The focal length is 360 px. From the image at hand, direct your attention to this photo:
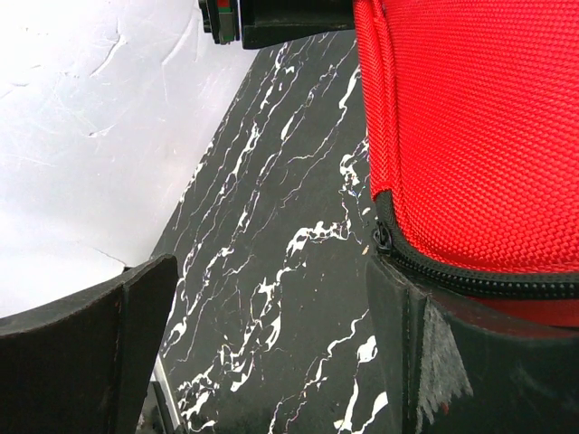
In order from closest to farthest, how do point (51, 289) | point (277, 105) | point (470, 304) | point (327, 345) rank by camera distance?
point (470, 304), point (327, 345), point (277, 105), point (51, 289)

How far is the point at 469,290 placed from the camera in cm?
10.2

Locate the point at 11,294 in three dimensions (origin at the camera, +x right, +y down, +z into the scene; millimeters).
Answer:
(-378, 100, 477)

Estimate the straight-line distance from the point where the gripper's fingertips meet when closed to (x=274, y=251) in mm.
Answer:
161

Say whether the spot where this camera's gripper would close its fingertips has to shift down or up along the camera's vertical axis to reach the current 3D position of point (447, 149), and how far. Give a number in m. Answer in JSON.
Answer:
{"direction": "up", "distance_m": 0.041}

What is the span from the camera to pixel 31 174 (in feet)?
1.394

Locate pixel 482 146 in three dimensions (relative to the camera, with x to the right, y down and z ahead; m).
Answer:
(0.060, -0.023, 0.110)

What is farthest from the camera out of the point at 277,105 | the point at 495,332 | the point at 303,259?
the point at 277,105

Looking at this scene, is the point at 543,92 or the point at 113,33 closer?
the point at 543,92

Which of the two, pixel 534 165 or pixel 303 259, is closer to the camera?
pixel 534 165

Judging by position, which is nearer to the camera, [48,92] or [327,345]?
[327,345]

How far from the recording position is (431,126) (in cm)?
13.0

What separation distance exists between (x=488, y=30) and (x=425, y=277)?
84 mm

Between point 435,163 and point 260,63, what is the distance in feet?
1.224

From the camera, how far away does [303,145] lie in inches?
12.88

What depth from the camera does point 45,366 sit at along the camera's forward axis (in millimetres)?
66

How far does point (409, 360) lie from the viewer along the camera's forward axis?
10.0 cm

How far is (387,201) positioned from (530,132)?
52 mm

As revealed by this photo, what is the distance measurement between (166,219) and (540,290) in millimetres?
481

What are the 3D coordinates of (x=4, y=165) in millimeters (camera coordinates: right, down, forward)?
(-332, -63, 408)

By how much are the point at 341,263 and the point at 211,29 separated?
6.74 inches

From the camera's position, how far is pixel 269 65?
0.424 metres

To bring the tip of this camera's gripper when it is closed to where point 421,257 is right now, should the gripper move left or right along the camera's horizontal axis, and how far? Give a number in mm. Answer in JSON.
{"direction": "right", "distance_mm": 51}

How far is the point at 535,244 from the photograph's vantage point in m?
0.091

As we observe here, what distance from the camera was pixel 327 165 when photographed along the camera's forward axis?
0.968ft

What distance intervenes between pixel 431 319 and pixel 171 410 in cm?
34.7

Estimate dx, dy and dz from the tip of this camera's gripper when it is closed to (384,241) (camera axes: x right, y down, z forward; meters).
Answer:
(0.044, -0.009, -0.014)
